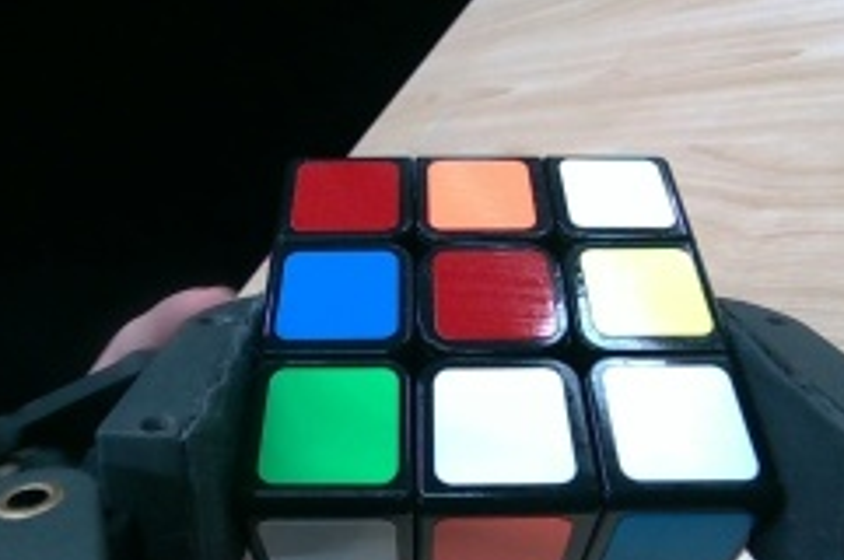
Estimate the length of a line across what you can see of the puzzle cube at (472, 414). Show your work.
Real size: about 5.4 cm
Endpoints: (253, 414), (751, 414)
Apparent size = 751 - 253 = 498 px
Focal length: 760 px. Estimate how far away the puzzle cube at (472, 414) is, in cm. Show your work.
Distance from the camera = focal length * real size / apparent size = 760 * 5.4 / 498 = 8.2 cm
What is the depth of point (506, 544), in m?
0.081
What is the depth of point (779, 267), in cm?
26.8
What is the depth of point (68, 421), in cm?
17.6
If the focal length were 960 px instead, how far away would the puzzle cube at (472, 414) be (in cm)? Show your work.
Distance from the camera = focal length * real size / apparent size = 960 * 5.4 / 498 = 10.4 cm
